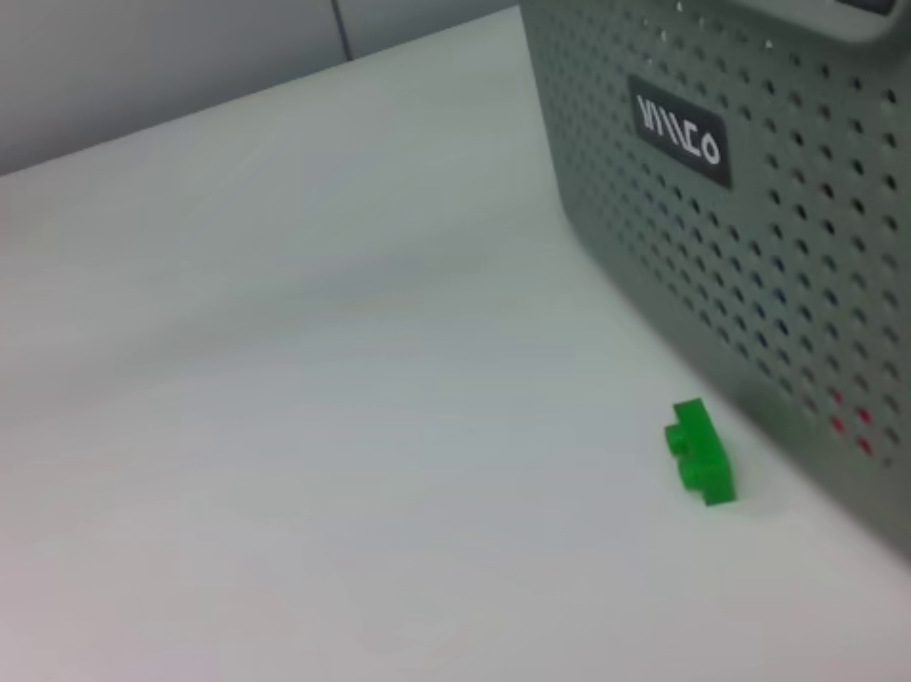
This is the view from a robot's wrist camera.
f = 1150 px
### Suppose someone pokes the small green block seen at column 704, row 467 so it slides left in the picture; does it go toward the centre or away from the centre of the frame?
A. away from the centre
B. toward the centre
B.

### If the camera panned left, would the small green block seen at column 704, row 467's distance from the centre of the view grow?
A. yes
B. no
A.

